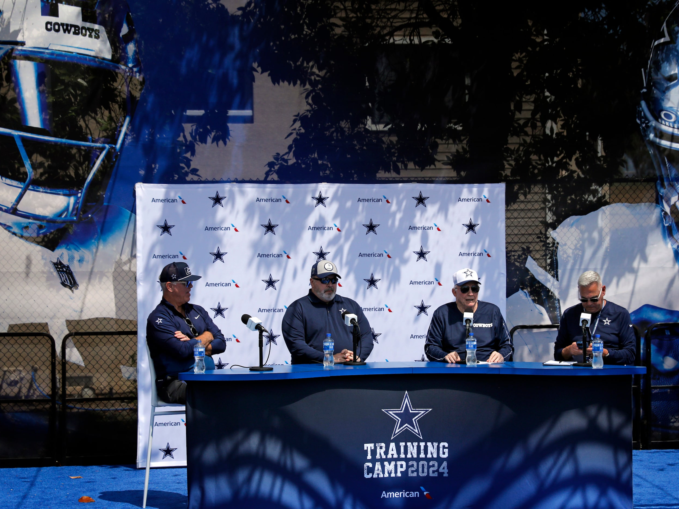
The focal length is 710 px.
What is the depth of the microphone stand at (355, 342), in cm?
501.2
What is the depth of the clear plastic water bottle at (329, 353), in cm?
487.9
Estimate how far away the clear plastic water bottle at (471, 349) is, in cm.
498.8
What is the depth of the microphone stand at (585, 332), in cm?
491.4
